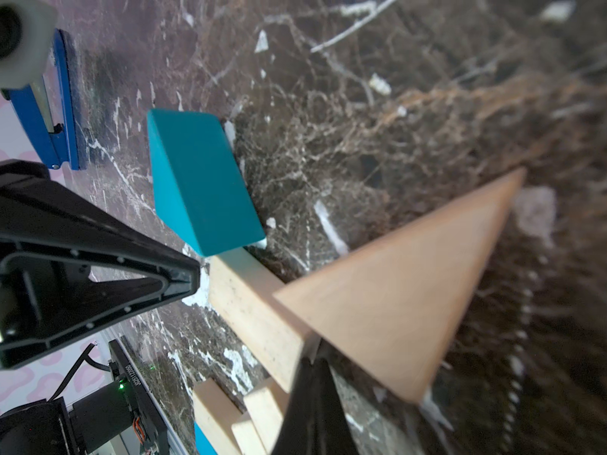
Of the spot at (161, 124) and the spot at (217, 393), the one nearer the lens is the spot at (161, 124).
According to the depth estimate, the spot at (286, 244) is 105 mm from the camera.
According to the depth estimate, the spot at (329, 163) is 83 mm from the camera.
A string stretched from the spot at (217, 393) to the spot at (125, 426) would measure 298 mm.
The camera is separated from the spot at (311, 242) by 95 mm.
